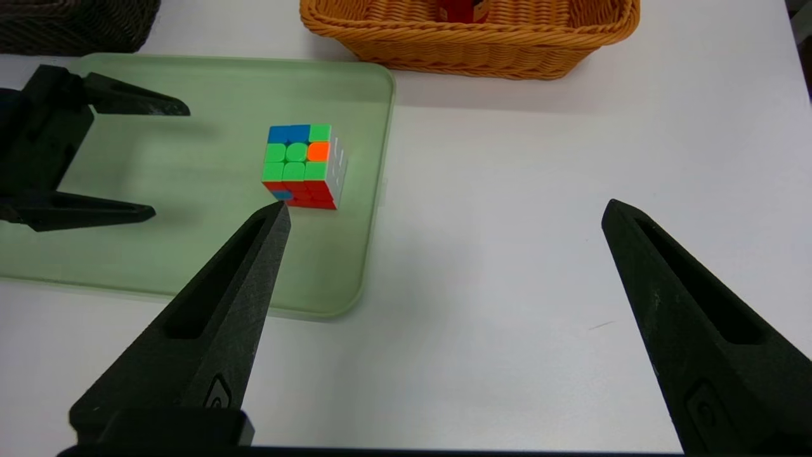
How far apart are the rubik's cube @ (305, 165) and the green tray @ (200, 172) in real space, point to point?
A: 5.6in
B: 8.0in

A: 5.6in

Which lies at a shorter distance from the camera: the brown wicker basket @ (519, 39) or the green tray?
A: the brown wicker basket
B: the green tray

A: the brown wicker basket

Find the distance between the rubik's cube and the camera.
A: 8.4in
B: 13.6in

B: 13.6in

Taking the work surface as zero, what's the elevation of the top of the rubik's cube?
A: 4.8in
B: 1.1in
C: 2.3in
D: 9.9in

C: 2.3in

